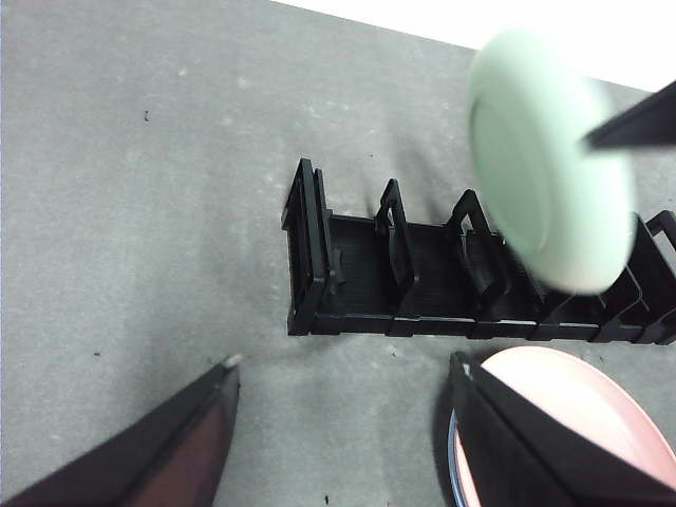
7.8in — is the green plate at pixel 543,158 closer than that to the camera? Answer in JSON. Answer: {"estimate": false}
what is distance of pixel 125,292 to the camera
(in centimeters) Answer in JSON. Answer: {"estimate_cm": 35.7}
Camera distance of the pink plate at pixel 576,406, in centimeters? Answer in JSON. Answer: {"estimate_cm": 40.7}
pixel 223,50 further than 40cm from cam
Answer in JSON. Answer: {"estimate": true}
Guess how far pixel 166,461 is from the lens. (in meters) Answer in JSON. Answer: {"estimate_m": 0.082}
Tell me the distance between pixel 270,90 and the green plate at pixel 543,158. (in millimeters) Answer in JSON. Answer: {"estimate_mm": 370}
